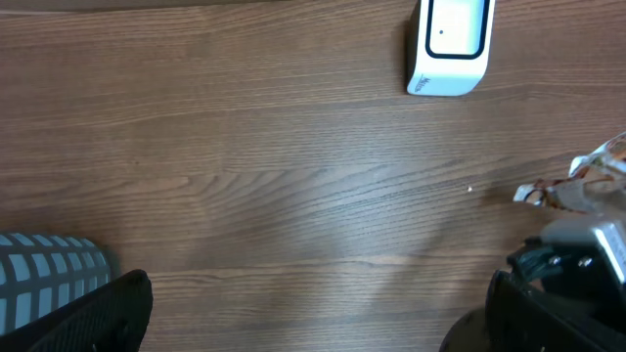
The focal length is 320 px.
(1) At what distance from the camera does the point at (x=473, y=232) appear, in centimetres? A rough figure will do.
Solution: ~42 cm
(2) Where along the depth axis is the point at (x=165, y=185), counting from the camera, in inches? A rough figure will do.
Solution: ~17 in
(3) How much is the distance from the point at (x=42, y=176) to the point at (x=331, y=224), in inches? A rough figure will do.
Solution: ~16 in
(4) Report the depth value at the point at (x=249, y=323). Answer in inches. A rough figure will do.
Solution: ~16 in
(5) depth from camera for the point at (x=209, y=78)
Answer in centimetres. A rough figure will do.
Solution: ~45 cm
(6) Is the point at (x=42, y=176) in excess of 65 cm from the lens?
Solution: no
